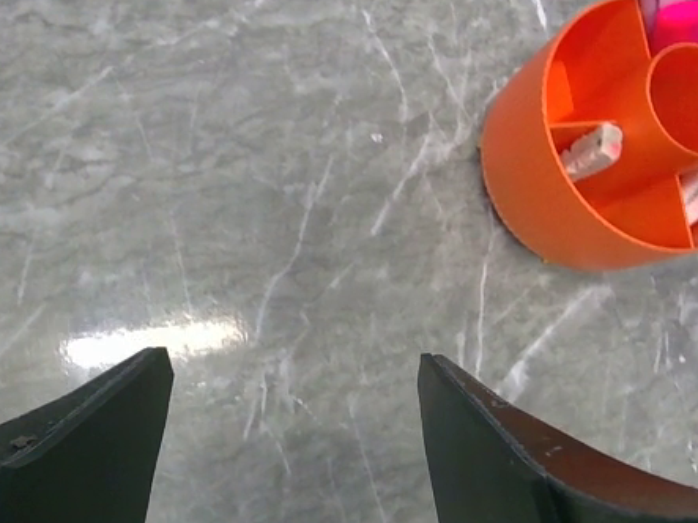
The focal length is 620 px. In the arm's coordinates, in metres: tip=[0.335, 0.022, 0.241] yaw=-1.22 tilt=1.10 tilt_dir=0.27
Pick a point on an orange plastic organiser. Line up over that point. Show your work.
Orange plastic organiser: pixel (678, 103)
Going straight down, the gripper lands at: (253, 400)
Gap right in the image ≈ 0.228 m
Gap up in the image ≈ 0.165 m
Image right, in the arm's axes = (cos(yaw), sin(yaw)) = (cos(-1.22), sin(-1.22)) = (0.344, -0.939)
Image up, in the arm's axes = (-sin(yaw), cos(yaw)) = (0.939, 0.344)
Move = gap right · image right + gap up · image up = 0.228 · (0.344, -0.939) + 0.165 · (0.939, 0.344) = (0.233, -0.157) m
Target = tip + move = (0.335, 0.022) + (0.233, -0.157) = (0.568, -0.135) m
Length of the move = √(0.233² + (-0.157)²) = 0.281 m
Already lined up (within 0.02 m)? 0.281 ≥ 0.02, so no
